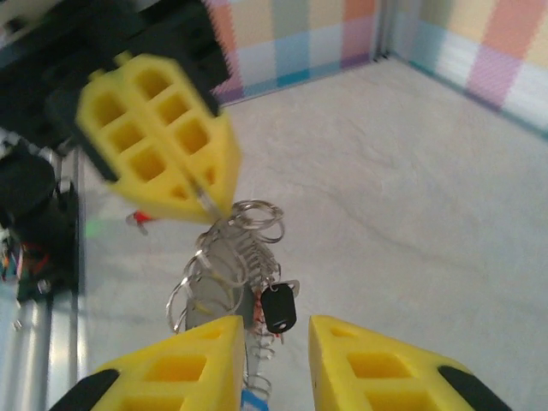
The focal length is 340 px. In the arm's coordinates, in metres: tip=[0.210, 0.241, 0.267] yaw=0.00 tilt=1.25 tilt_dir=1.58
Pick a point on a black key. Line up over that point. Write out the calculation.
Black key: at (278, 310)
Going straight down, the gripper lands: below the picture
Error right in the picture ≈ 0.000 m
Error up in the picture ≈ 0.024 m
Picture right, in the arm's axes = (cos(yaw), sin(yaw)) = (cos(0.00), sin(0.00)) = (1.000, 0.000)
Picture up, in the arm's axes = (-sin(yaw), cos(yaw)) = (0.000, 1.000)
Move = error right × picture right + error up × picture up = 0.000 × (1.000, 0.000) + 0.024 × (0.000, 1.000) = (0.000, 0.024) m
New position = tip + move = (0.210, 0.241) + (0.000, 0.024) = (0.210, 0.265) m
Length of the move = √(0.000² + 0.024²) = 0.024 m
Lined up to begin with (within 0.02 m)? 0.024 ≥ 0.02, so no
